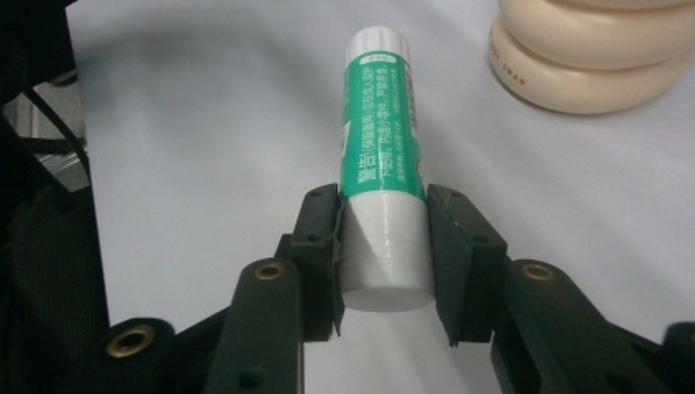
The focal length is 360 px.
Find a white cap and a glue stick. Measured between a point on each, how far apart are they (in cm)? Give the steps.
White cap: at (374, 38), depth ≈ 11.0 cm
Glue stick: at (387, 283), depth ≈ 7.2 cm
Gap across the image ≈ 6.6 cm
Depth gap = 11.0 - 7.2 = 3.8 cm
Straight-line distance = sqrt(gap across the image^2 + depth gap^2) = sqrt(6.6^2 + 3.8^2) = 7.6 cm
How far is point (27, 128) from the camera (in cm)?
122.7
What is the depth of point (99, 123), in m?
0.284
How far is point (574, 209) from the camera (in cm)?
18.1
